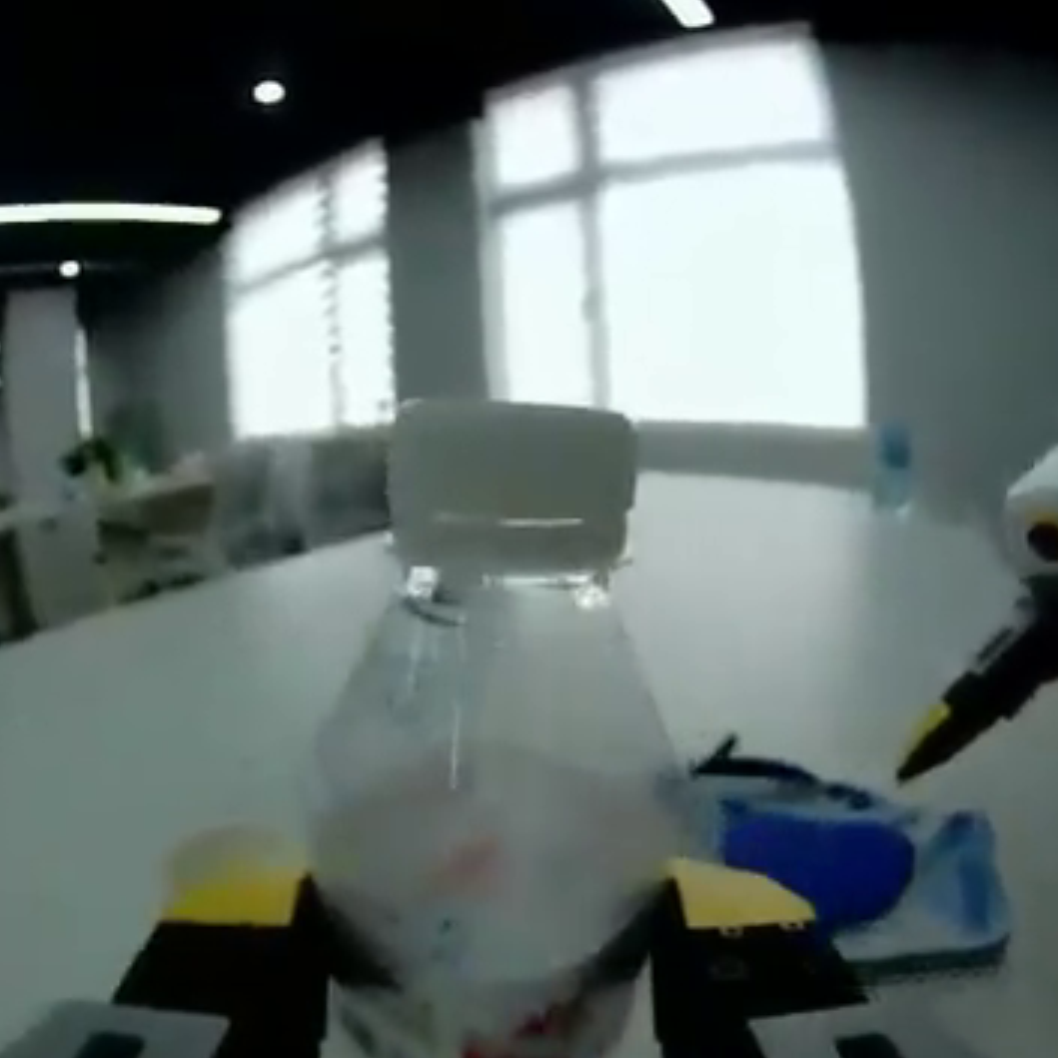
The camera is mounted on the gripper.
**Question:** Can you estimate how wide the white cap located at (505, 487) actually is? Answer in mm.
**Answer:** 19 millimetres

**Question:** Length of the white cap located at (505, 487)? Answer in mm.
**Answer:** 29 millimetres

**Question:** i need the depth for the white cap located at (505, 487)
Answer in mm.
**Answer:** 73 millimetres

